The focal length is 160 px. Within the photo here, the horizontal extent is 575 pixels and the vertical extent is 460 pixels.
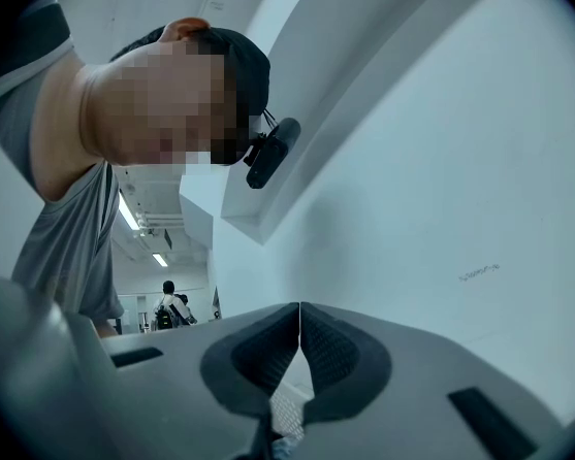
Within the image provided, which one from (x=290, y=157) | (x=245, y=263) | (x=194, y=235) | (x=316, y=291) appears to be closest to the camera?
(x=316, y=291)

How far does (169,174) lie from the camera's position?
1.882 m

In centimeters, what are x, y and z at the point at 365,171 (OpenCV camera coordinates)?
(12.5, -9.5, 22.5)

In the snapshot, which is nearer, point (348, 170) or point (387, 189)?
point (387, 189)

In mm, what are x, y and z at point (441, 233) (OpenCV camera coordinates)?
(181, 4, 136)

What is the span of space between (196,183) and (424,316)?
83.0 cm

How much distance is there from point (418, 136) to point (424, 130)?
0.012m

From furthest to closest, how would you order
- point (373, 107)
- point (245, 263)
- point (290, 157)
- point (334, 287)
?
point (245, 263), point (290, 157), point (334, 287), point (373, 107)

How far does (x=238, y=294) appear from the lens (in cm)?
49.9

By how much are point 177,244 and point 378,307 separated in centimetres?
433.9

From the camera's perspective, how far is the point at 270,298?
0.533 metres

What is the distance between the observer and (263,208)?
605 millimetres

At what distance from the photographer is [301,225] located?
0.389 m

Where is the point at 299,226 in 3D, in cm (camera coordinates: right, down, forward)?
(3.1, -0.9, 39.7)

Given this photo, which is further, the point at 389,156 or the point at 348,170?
the point at 348,170

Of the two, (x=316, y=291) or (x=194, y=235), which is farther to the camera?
(x=194, y=235)

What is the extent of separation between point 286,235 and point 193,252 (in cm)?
446.2

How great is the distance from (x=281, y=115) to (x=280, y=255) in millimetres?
392

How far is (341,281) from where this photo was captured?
11.09 inches

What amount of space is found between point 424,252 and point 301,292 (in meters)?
0.313

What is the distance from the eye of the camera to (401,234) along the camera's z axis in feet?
0.597

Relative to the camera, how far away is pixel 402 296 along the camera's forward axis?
0.179 metres

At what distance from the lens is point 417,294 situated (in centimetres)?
15.9
